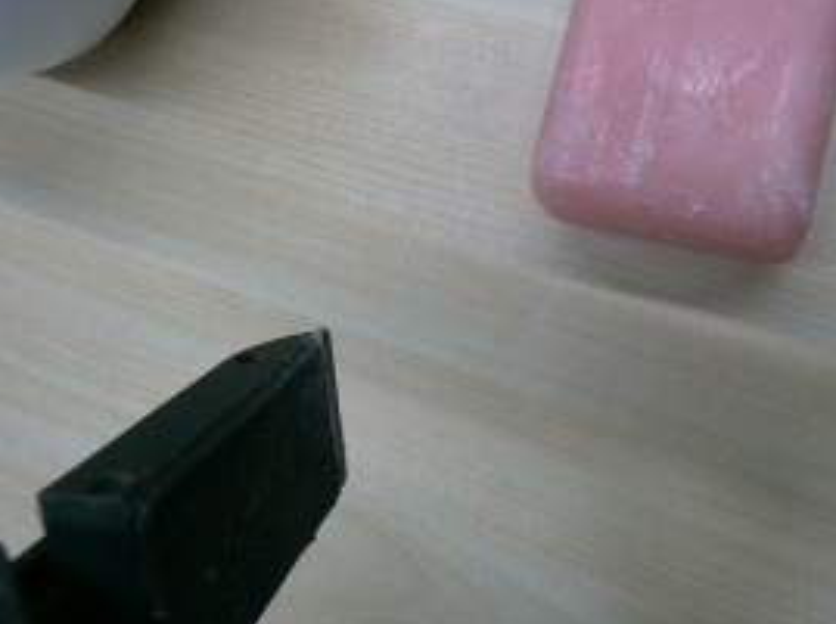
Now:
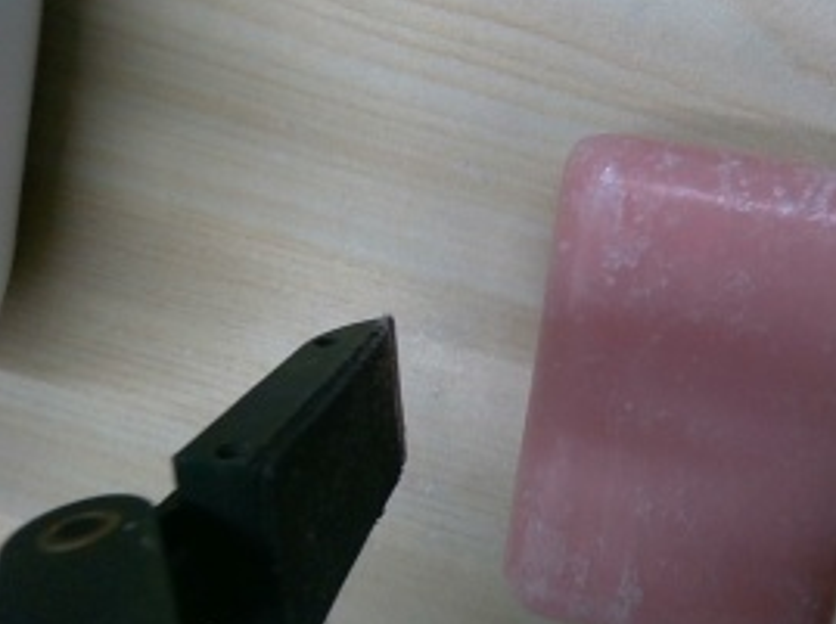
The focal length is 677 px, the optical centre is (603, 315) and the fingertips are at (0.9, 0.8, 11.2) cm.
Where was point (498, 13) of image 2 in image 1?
out of view
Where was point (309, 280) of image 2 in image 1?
[386, 17]
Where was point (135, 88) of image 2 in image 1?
out of view
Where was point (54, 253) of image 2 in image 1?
[173, 0]
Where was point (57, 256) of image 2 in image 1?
[174, 2]
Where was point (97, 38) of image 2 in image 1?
out of view
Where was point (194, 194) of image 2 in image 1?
out of view
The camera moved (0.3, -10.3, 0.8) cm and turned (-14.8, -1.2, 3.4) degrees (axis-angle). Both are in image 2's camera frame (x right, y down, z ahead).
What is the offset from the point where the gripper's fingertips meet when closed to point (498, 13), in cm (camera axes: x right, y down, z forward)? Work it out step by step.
In image 1: out of view, so can't triangulate
Estimated depth ≈ 12.0 cm
Right of the camera = (x − centre x) × depth ÷ focal length = (498 − 603) × 12.0 ÷ 677 = -1.9 cm
Down from the camera = (y − centre y) × depth ÷ focal length = (13 − 315) × 12.0 ÷ 677 = -5.4 cm
From the fingertips = (right, down, depth) − fingertips = (-1.9, -5.4, 12.0) − (0.9, 0.8, 11.2) = (-2.8, -6.2, 0.8) cm
Between the fingers? no
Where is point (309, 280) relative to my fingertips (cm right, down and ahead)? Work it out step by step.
In image 1: (386, 17)
Lens distortion: small
Without the rotation = (386, 17) rotated by (14.8, 1.2, -3.4) degrees = (341, -205)
Parallax in y = -205 − 280 = -485 px
Pixels from centre = -205 − 315 = -520 px
Depth = (focal length × move down − pixels from centre × move ahead) ÷ parallax = (677 × (-10.3) − (-520) × 0.8) ÷ (-485) = (-6973.1 − (-416)) ÷ (-485) = -6557.1 ÷ (-485) = 13.5 cm
Right of the camera = (x − centre x) × depth ÷ focal length = (309 − 603) × 13.5 ÷ 677 = -5.9 cm
Down from the camera = (y − centre y) × depth ÷ focal length = (280 − 315) × 13.5 ÷ 677 = -0.7 cm
From the fingertips = (right, down, depth) − fingertips = (-5.9, -0.7, 13.5) − (0.9, 0.8, 11.2) = (-6.8, -1.5, 2.3) cm
Between the fingers? no
